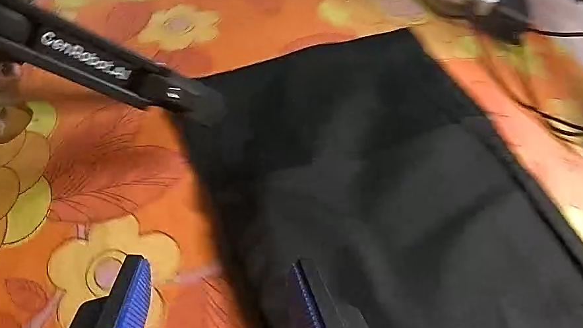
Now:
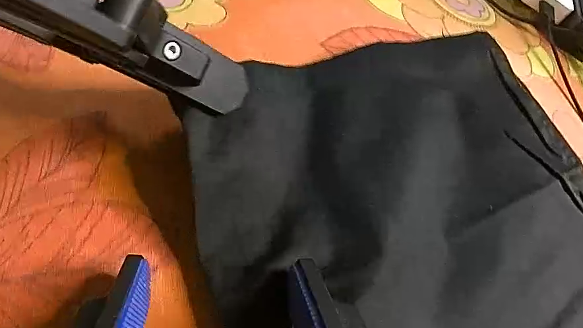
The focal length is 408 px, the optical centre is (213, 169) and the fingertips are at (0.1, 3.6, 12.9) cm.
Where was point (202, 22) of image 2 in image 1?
[201, 39]
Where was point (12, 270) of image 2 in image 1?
[87, 187]
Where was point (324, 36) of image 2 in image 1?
[285, 43]
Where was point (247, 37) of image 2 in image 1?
[233, 49]
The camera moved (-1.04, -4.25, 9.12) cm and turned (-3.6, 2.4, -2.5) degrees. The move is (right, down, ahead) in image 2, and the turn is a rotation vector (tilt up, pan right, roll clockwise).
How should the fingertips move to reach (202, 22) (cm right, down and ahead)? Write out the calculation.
Match in image 1: (201, 39)
Lens distortion: small
Without the rotation = (201, 39) rotated by (3.6, -2.4, 2.5) degrees = (190, 9)
Shift in y = 9 - 22 = -13 px
Pixels from centre = 9 - 169 = -160 px
Depth = (focal length × move down - pixels from centre × move ahead) / shift = (408 × (-4.25) - (-160) × 9.12) / (-13) = (-1734 - (-1459.2)) / (-13) = -274.8 / (-13) = 21.1 cm
Right of the camera ≈ -0.6 cm
Down from the camera ≈ -8.0 cm
From the fingertips = (right, down, depth) - fingertips = (-0.6, -8.0, 21.1) - (0.1, 3.6, 12.9) = (-0.7, -11.6, 8.2) cm
Between the fingers? no
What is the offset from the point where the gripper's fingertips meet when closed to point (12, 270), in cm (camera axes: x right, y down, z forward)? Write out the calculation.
Match in image 1: (87, 187)
Lens distortion: too large to triangulate
Depth by eye ≈ 12.8 cm
Right of the camera ≈ -7.1 cm
Down from the camera ≈ 3.6 cm
From the fingertips = (right, down, depth) - fingertips = (-7.1, 3.6, 12.8) - (0.1, 3.6, 12.9) = (-7.2, 0.0, -0.1) cm
Between the fingers? no
